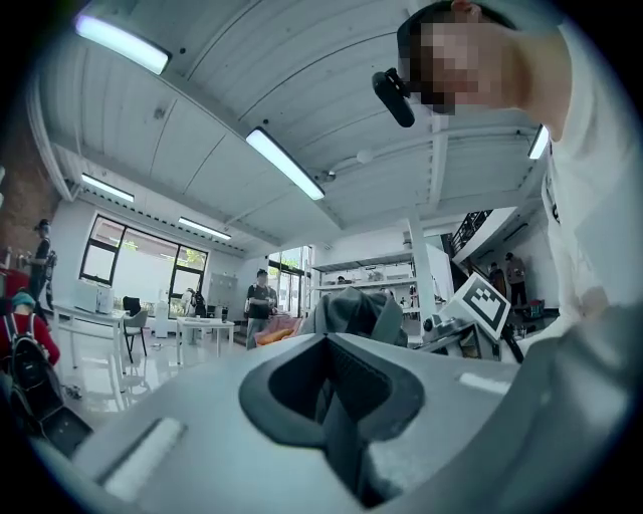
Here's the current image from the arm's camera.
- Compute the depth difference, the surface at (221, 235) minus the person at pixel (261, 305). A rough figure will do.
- 0.4 meters
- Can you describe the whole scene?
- A wide fisheye view looks across a bright room with a white ceiling, light tables, shelves and large windows. Several people are standing around the room, and a person with a blurred face leans in close at the upper right. Dark gripper parts and a pale surface fill the foreground.
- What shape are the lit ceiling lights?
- The ceiling lights are long, thin rectangles.
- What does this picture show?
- It shows a fisheye view of a bright indoor workspace with a gripper in the foreground and several people around the room.
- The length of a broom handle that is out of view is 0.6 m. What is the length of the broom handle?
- The broom handle is 0.6 m long.
